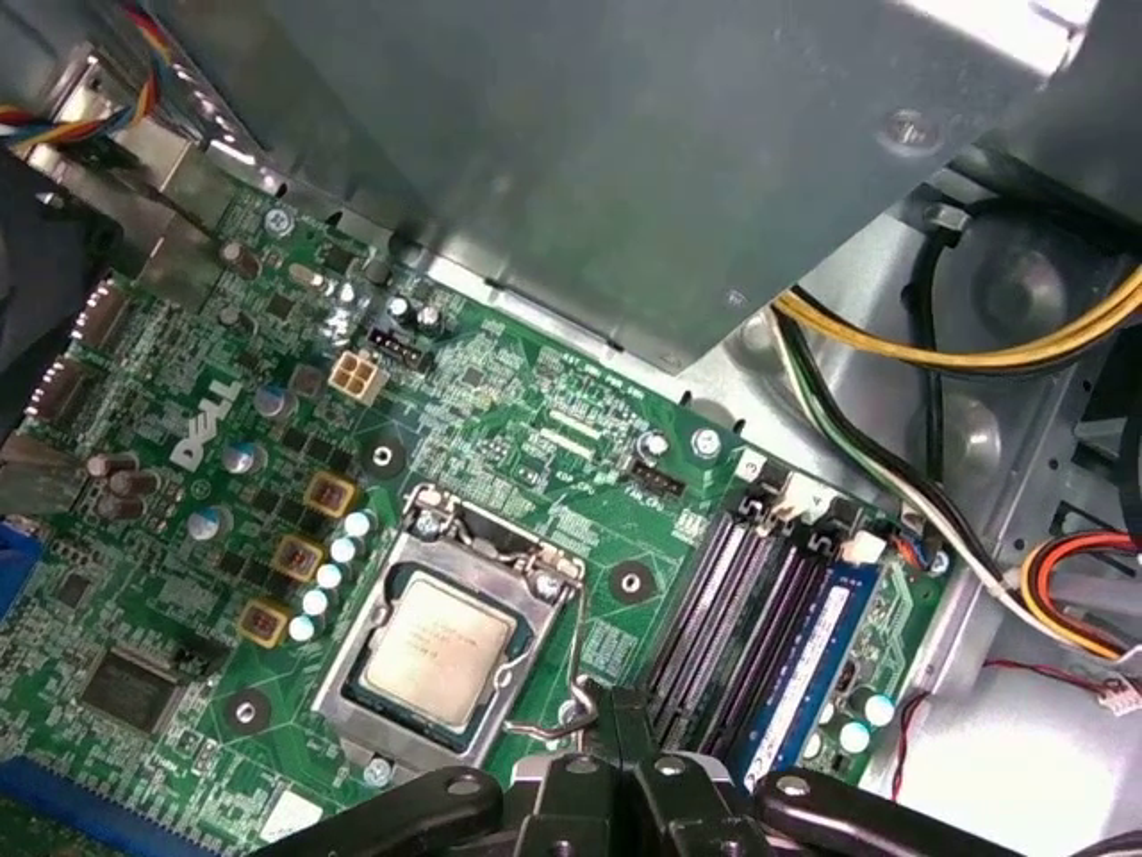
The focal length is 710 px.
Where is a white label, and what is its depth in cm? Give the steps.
Pixel: (188, 454)
Edges: (181, 467), (226, 384)
Apparent size = √((226 - 181)² + (467 - 384)²) = 94 px
Real size ≈ 2.5 cm
Distance from the camera = focal length · real size / apparent size = 710 · 2.5 / 94 = 18.9 cm
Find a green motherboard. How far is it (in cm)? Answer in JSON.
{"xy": [161, 670], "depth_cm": 18.2}
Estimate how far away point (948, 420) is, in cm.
21.3
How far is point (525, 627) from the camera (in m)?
0.185
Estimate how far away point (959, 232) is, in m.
0.215
